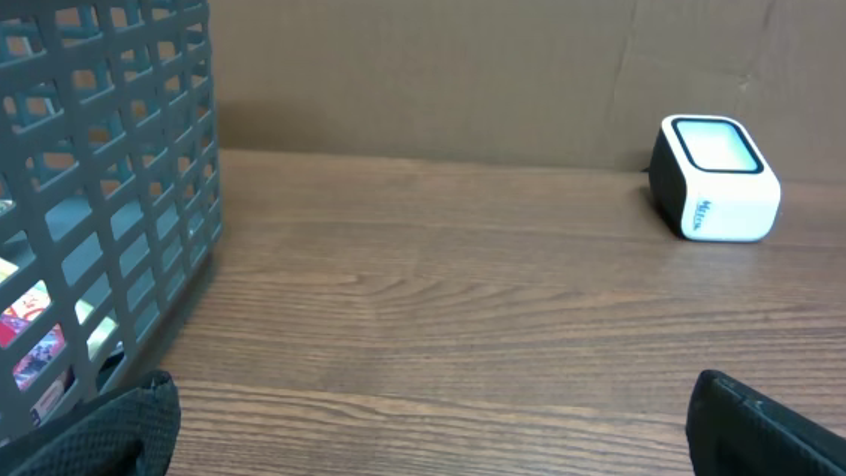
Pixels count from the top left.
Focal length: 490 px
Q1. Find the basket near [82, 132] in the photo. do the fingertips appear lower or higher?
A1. Lower

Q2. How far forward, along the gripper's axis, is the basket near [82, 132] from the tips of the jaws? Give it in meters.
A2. 0.118 m

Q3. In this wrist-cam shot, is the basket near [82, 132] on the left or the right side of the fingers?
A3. Left

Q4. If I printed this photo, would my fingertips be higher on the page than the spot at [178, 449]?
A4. Yes

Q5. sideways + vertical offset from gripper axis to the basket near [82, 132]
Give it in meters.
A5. Left by 0.136 m, then up by 0.021 m

